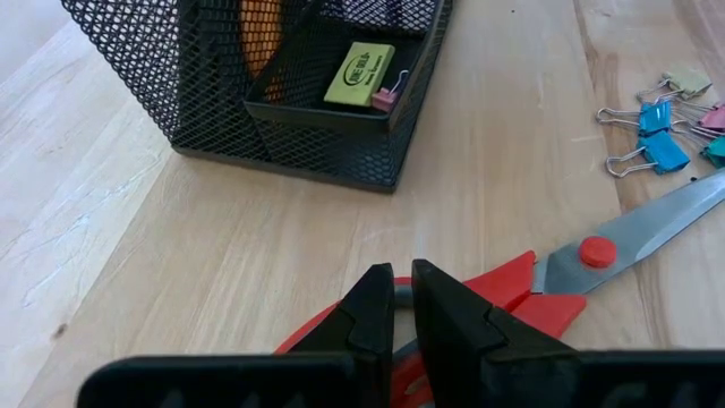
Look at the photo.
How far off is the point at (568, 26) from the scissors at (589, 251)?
0.138 m
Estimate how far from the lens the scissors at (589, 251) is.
0.120 m
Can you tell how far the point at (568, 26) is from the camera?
0.193 m
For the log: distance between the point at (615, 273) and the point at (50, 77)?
0.311 m
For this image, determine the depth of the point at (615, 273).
0.118 m
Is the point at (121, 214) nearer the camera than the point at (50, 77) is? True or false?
true
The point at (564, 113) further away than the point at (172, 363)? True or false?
true
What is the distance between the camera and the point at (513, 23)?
0.200 m
